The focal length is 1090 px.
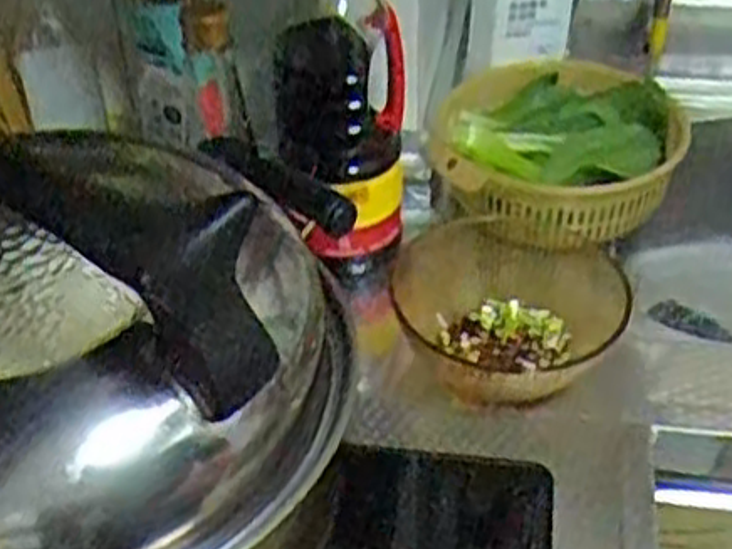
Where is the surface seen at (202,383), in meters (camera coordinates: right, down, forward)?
(-0.060, 0.040, 0.398)

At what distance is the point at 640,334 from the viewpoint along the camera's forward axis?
84.6 centimetres

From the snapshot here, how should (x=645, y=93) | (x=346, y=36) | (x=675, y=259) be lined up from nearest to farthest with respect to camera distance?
(x=346, y=36), (x=645, y=93), (x=675, y=259)

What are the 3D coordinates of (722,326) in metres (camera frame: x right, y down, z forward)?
(0.364, 0.053, 1.123)

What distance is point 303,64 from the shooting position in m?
0.827

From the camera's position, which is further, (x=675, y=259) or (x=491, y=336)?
(x=675, y=259)

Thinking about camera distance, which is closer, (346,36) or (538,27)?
(346,36)

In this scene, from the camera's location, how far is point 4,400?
412mm

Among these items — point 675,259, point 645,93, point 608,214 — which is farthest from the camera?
point 675,259

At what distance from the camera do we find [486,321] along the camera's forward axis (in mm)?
827

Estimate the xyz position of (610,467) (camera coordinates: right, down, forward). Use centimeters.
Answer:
(16.9, 13.4, 75.7)

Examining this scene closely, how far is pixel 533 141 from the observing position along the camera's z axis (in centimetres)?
98.1

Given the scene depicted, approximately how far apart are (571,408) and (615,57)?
70.2 centimetres

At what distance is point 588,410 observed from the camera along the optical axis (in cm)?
76.9

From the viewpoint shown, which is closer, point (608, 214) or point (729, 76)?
point (608, 214)

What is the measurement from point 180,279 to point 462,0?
0.734m

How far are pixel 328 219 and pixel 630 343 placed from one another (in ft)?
0.841

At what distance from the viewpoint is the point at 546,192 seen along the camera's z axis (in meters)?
0.883

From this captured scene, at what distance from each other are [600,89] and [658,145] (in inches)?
3.06

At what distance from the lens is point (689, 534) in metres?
0.867

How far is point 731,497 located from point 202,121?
48.7cm

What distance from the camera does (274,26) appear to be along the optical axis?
819 millimetres

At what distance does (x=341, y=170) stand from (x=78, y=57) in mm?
231
